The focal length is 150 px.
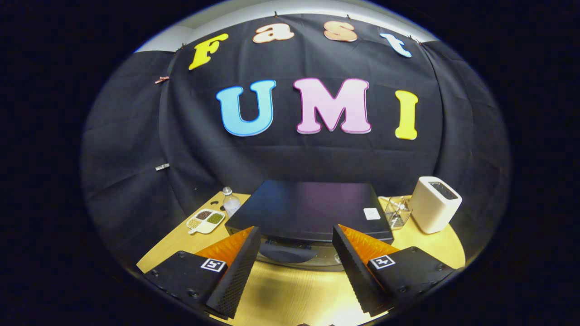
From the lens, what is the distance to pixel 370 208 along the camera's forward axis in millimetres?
277

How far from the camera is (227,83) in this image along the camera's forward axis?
0.61m

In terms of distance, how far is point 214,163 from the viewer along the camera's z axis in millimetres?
747

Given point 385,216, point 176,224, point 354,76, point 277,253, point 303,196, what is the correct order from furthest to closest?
point 176,224 → point 354,76 → point 303,196 → point 385,216 → point 277,253

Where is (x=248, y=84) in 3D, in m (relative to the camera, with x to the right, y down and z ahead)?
(-0.230, -0.489, 0.612)

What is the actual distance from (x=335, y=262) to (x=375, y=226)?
125mm

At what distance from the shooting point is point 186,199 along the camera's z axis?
77.9 centimetres

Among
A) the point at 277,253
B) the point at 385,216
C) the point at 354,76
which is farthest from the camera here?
the point at 354,76

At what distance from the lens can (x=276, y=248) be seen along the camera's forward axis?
0.22 m

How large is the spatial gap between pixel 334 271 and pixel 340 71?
899 millimetres

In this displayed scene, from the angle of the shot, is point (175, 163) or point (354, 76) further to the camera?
point (175, 163)

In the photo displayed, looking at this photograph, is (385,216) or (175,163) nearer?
(385,216)

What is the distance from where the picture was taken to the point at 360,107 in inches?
24.06

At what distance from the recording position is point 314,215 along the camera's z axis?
0.28 metres

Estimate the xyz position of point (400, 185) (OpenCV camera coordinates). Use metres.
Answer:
(0.632, 0.115, 0.715)

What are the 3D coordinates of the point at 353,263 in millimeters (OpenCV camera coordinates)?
(41, 76, 77)

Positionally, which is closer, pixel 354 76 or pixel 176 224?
pixel 354 76

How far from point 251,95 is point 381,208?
29.59 inches

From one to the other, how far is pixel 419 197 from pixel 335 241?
52.6cm

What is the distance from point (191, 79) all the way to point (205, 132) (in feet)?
1.52

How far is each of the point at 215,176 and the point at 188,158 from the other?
0.22 meters

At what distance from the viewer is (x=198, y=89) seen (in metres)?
0.62

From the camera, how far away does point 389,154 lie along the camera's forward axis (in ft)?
2.19
